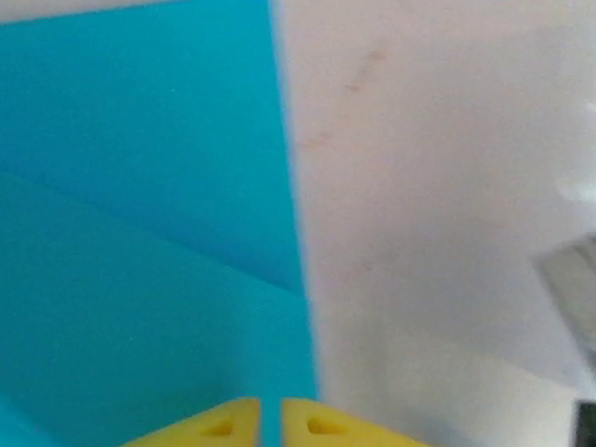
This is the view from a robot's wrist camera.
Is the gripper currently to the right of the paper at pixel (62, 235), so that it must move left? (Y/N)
Y.
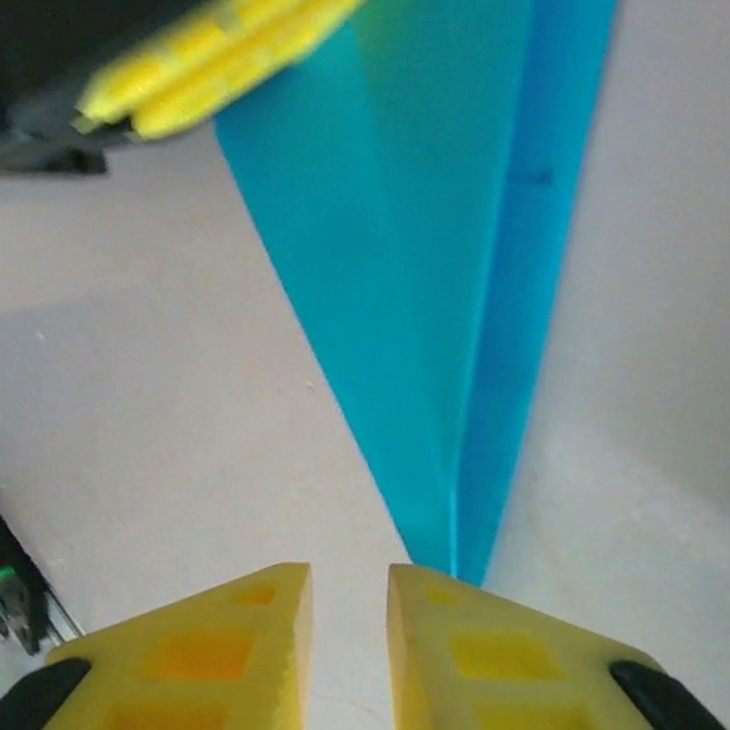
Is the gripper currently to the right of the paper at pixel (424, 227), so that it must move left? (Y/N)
N.
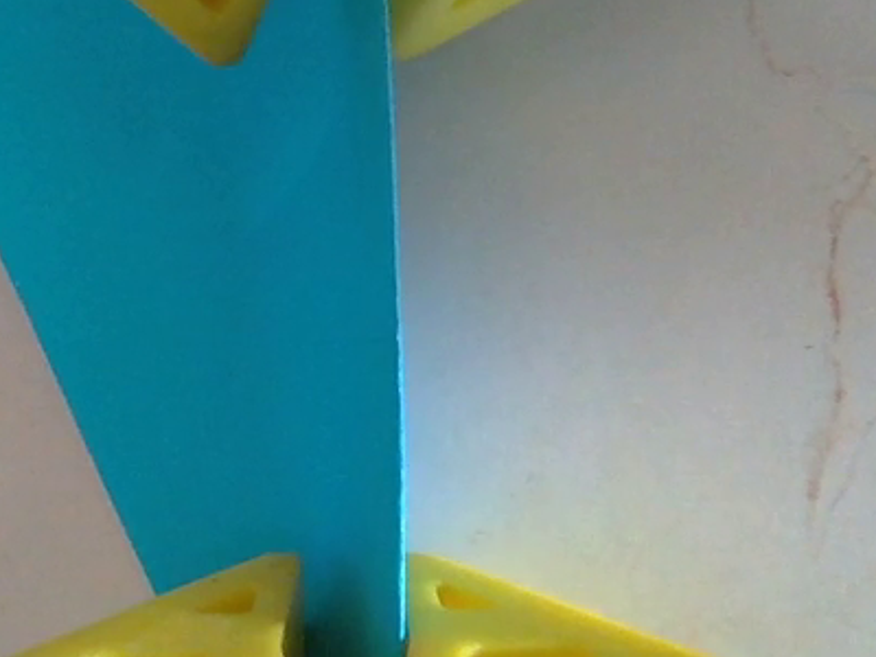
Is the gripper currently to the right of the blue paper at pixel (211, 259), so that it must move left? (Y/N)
Y.
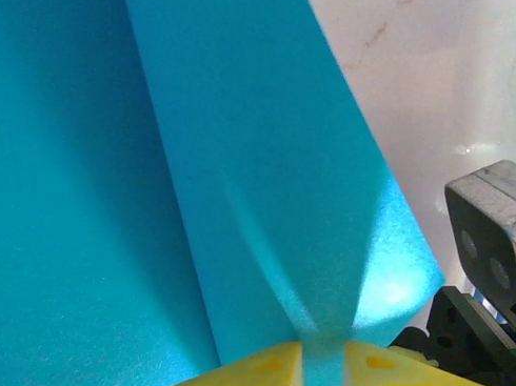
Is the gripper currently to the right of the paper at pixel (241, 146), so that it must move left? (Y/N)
Y.
